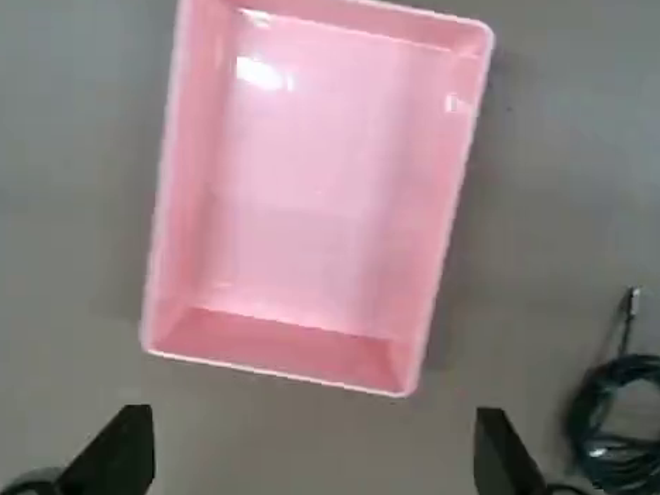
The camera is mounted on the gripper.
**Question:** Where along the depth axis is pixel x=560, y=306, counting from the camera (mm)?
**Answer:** approx. 552 mm

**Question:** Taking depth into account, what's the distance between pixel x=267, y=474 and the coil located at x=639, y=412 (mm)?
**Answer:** approx. 410 mm

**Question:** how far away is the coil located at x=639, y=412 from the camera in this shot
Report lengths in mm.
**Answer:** approx. 578 mm

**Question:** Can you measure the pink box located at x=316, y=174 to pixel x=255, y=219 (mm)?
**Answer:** approx. 75 mm

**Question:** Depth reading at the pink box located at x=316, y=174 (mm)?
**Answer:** approx. 531 mm

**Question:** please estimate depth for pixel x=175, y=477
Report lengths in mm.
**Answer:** approx. 612 mm

